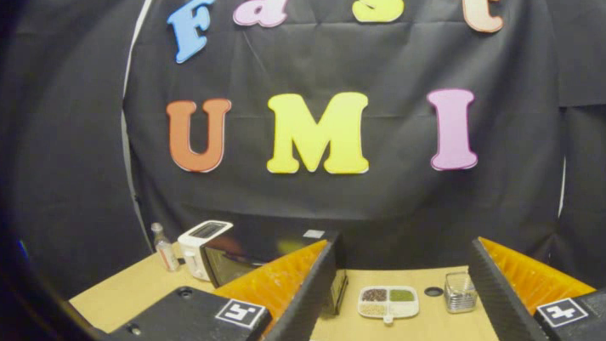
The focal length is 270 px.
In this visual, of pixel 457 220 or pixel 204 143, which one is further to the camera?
pixel 204 143

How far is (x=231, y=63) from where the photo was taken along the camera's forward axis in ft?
3.248

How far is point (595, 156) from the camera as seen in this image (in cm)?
47.0

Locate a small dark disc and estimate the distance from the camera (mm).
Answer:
[433, 292], 645 mm

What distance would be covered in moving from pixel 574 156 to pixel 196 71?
4.927 feet

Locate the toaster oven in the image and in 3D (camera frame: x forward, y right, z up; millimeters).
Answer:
[252, 250], at (665, -142, -229)

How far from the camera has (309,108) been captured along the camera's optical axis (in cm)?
93.8

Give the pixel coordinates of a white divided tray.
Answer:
(388,302)

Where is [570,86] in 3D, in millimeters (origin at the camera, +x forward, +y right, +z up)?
(543, 873, 313)

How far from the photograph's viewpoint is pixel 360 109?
88.7 centimetres

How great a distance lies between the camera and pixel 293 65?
934mm

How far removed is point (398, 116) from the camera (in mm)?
846

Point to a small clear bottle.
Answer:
[165, 247]

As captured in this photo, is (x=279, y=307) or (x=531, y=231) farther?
(x=531, y=231)

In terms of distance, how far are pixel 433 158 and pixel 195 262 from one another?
2.811 feet

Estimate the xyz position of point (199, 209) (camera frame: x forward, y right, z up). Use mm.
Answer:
(1066, -445, -190)

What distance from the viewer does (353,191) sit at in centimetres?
90.6

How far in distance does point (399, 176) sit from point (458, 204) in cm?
23.2

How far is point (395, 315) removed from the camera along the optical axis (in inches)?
22.28

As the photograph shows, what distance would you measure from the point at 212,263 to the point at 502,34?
1270mm

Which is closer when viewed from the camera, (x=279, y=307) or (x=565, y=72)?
(x=279, y=307)
